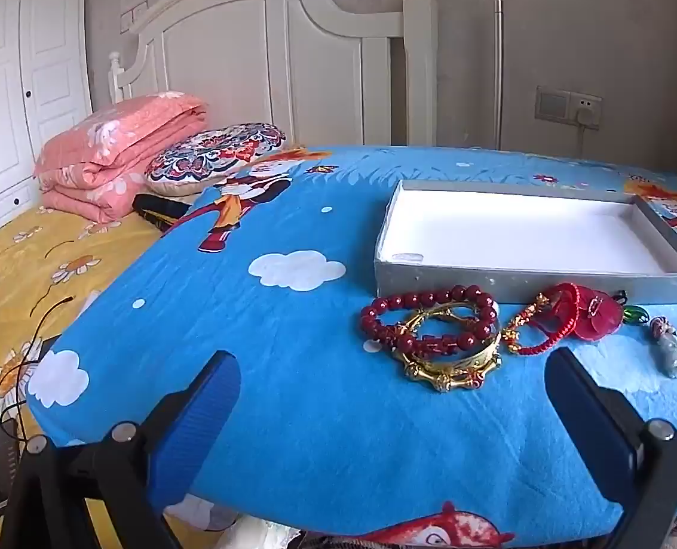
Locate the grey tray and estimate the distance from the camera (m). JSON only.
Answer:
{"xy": [538, 279], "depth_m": 0.232}

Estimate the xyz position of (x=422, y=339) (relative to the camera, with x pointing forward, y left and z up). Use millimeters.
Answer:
(213, -49, -39)

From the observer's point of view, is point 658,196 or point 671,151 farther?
point 671,151

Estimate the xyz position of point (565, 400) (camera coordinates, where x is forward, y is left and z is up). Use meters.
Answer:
(0.086, -0.063, -0.037)

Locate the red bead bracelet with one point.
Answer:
(431, 324)

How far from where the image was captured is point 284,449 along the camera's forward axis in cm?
18.0

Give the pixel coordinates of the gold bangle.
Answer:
[455,366]

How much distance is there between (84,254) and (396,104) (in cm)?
90.5

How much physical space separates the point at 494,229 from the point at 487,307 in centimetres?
14.7

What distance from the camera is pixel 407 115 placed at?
2.886ft

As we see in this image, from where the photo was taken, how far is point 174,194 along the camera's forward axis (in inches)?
29.86

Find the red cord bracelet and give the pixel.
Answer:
(544, 330)

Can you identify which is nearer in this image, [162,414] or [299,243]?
[162,414]

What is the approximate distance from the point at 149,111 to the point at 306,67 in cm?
53.2

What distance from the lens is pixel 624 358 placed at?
0.187 m

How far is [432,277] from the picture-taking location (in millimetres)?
253

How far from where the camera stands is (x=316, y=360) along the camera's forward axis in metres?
0.232

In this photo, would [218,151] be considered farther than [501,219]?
Yes

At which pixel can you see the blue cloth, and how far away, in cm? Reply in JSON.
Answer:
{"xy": [305, 425], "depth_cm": 19.3}

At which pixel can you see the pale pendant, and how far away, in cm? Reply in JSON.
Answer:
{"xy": [671, 354], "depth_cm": 16.6}

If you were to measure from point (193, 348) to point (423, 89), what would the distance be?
827 millimetres

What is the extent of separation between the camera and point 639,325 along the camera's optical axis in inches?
8.15

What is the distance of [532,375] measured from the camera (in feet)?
0.644
